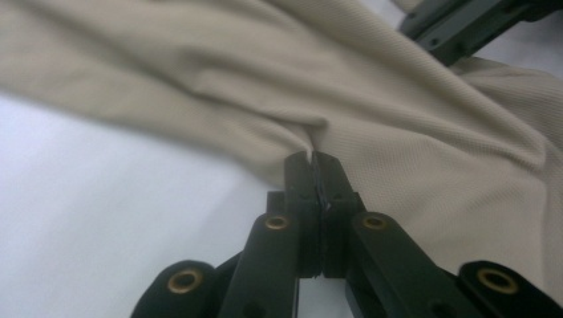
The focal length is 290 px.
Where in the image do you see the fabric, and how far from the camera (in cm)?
(400,133), 11.7 cm

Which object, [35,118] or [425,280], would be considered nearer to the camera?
[425,280]

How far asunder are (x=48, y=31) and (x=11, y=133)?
0.05 m

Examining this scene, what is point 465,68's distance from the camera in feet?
0.47

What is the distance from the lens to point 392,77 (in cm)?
12.8

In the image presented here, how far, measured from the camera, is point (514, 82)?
0.431 ft

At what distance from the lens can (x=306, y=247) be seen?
78mm

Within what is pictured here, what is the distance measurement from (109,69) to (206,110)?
0.152 ft

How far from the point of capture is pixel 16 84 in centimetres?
11.5

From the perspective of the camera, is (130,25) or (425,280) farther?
(130,25)

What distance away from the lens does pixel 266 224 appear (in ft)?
0.23

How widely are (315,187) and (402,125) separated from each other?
0.200 feet

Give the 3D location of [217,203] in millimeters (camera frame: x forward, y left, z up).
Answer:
(99, 22, -15)

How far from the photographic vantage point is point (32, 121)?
0.354ft

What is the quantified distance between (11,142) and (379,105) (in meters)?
0.14

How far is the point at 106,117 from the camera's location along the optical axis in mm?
108

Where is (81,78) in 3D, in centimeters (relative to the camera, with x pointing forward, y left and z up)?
(11.6, 8.1, 3.3)

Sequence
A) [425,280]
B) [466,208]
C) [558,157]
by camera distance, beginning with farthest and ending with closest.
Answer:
[558,157] > [466,208] > [425,280]
